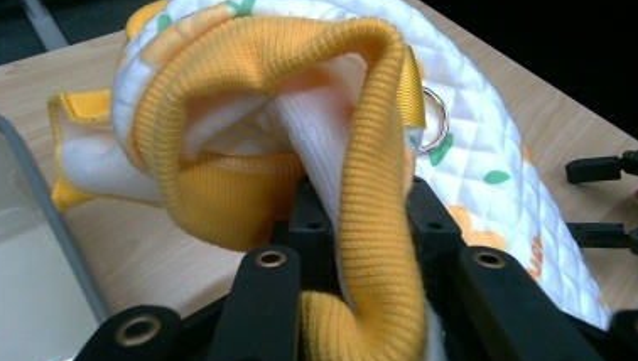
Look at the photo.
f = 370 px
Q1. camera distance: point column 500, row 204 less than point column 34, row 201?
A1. yep

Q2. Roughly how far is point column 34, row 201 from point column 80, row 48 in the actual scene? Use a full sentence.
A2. The estimated distance from point column 80, row 48 to point column 34, row 201 is 18.7 centimetres.

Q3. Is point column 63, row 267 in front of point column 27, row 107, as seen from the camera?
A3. yep

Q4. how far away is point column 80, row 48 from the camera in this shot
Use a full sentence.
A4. The distance between the camera and point column 80, row 48 comes out to 36.2 centimetres.

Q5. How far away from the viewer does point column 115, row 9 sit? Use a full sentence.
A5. Along the camera's viewing axis, point column 115, row 9 is 144.6 centimetres out.

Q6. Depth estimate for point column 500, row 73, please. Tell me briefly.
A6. The scene depth at point column 500, row 73 is 43.1 centimetres.

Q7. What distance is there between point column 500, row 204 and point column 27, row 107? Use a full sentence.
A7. distance from point column 500, row 204 to point column 27, row 107 is roughly 37.4 centimetres

